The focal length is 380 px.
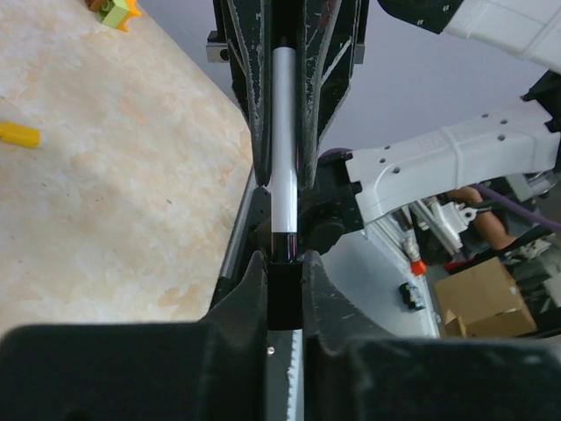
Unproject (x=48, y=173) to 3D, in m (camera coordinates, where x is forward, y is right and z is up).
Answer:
(0.310, -0.189, 0.030)

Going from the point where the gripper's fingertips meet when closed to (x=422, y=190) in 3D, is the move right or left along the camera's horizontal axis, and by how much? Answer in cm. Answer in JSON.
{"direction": "right", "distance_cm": 14.4}

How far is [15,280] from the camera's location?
25.5cm

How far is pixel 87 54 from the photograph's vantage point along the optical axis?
414mm

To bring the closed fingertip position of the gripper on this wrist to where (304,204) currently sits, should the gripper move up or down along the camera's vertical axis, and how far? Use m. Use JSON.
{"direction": "up", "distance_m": 0.025}

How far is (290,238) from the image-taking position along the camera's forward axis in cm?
13.5

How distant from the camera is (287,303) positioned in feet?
0.420

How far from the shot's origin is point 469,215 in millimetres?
1339

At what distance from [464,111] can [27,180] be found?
65.9 cm

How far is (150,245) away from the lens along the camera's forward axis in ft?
1.167

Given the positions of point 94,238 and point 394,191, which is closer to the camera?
point 94,238

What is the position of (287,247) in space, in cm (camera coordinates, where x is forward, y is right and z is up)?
(13.4, 0.3, -1.3)

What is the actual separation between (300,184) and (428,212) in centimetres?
129.3

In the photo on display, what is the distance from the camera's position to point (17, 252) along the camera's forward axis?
10.40 inches

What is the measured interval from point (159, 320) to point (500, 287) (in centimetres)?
388.5

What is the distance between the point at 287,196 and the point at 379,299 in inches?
23.78

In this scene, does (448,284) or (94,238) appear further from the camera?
(448,284)

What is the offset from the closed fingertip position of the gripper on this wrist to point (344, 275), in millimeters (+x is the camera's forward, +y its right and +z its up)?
(478, 104, -89)

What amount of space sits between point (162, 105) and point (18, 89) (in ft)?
0.556

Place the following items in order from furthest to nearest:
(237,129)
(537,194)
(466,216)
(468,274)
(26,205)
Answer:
(468,274)
(466,216)
(537,194)
(237,129)
(26,205)

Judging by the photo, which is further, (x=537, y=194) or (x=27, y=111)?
(x=537, y=194)

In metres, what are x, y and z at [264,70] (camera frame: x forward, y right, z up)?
(0.134, -0.006, 0.050)

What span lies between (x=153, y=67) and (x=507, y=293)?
3824 mm

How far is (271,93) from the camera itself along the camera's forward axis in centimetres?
13.6

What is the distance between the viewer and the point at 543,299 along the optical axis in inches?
152.20

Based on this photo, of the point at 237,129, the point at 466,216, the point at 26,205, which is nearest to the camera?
the point at 26,205

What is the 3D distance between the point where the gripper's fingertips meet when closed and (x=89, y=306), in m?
0.206
